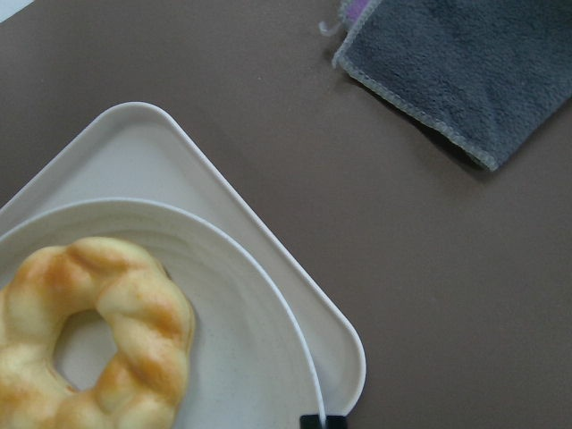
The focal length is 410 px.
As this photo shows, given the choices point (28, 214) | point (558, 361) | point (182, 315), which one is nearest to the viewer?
point (182, 315)

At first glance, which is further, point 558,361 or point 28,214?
point 28,214

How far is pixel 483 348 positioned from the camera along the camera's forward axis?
0.732 feet

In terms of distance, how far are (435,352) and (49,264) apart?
201 mm

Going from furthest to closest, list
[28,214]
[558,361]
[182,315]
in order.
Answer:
1. [28,214]
2. [558,361]
3. [182,315]

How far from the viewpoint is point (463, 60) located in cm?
23.1

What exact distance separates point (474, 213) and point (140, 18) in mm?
241

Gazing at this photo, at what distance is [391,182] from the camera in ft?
0.780

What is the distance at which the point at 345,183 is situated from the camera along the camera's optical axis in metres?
0.242

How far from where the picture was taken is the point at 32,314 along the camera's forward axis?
0.630 ft

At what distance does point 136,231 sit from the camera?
0.202 metres

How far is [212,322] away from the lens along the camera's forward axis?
208 millimetres

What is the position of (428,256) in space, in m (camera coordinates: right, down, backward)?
(0.079, 0.025, -0.231)

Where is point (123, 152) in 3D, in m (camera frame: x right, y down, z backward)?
(-0.104, -0.039, -0.262)

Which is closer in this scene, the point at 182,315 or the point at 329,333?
the point at 182,315

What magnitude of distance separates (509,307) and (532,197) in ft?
0.199

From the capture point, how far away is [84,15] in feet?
0.911

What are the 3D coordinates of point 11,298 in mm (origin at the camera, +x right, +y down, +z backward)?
(-127, 40, -190)

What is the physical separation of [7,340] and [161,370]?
3.04 inches

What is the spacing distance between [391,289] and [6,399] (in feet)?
0.635

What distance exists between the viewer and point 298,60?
0.828ft

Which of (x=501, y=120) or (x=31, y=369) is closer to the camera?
(x=31, y=369)
